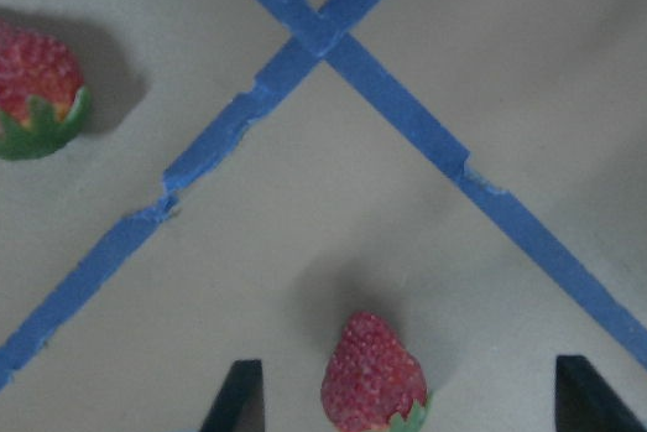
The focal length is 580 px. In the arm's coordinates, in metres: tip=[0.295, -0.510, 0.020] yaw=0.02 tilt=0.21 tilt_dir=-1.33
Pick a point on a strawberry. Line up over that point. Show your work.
Strawberry: at (27, 95)
Where the gripper would land: (404, 369)
Gap right in the picture: about -0.085 m
Gap up in the picture: about 0.084 m
Picture right, in the arm's axes = (cos(yaw), sin(yaw)) = (cos(0.02), sin(0.02)) = (1.000, 0.020)
Picture up, in the arm's axes = (-sin(yaw), cos(yaw)) = (-0.020, 1.000)
Move = gap right * picture right + gap up * picture up = -0.085 * (1.000, 0.020) + 0.084 * (-0.020, 1.000) = (-0.087, 0.082) m
Goal = tip + move = (0.295, -0.510) + (-0.087, 0.082) = (0.208, -0.428) m
Length of the move = sqrt((-0.087)^2 + 0.082^2) = 0.120 m
Lined up already (within 0.02 m)? 0.120 >= 0.02, so no
